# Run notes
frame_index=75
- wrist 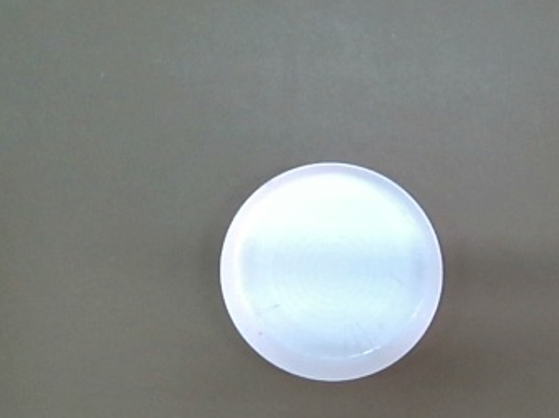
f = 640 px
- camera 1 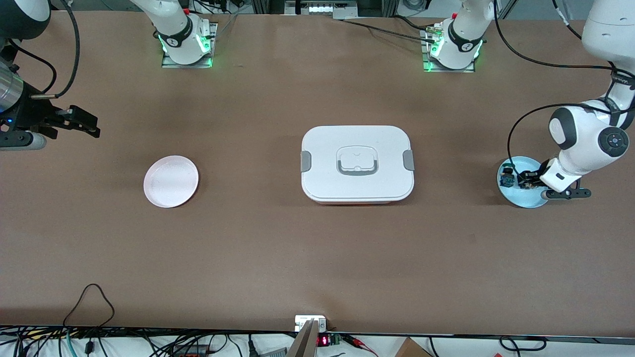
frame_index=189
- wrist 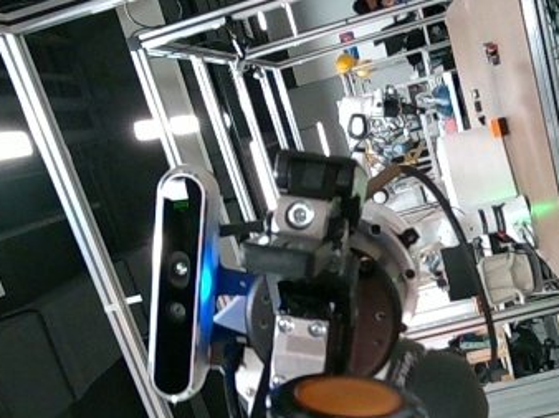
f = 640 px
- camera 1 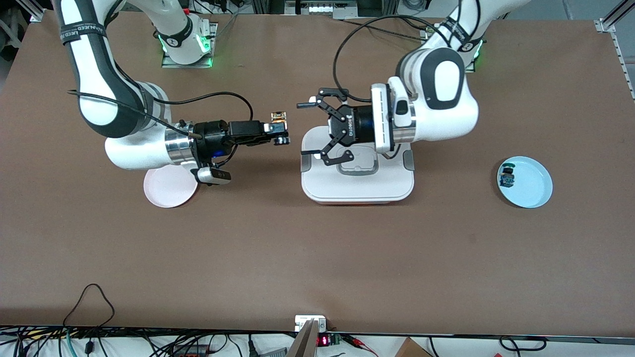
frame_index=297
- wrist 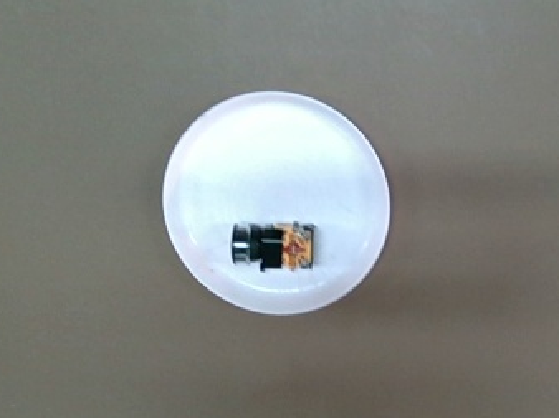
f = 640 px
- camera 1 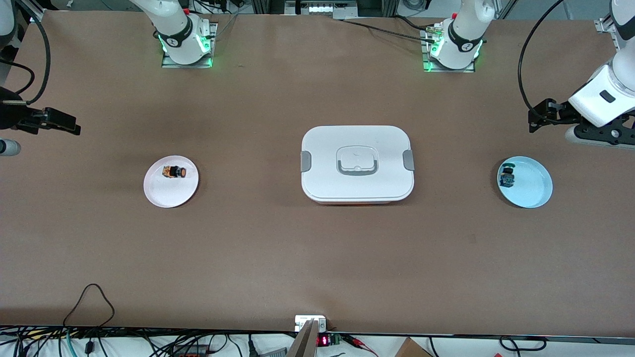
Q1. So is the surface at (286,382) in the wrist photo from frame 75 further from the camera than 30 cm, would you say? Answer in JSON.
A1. {"estimate": true}

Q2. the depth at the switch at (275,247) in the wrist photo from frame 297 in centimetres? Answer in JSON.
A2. {"estimate_cm": 52}

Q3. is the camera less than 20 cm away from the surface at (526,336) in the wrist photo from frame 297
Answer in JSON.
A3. {"estimate": false}

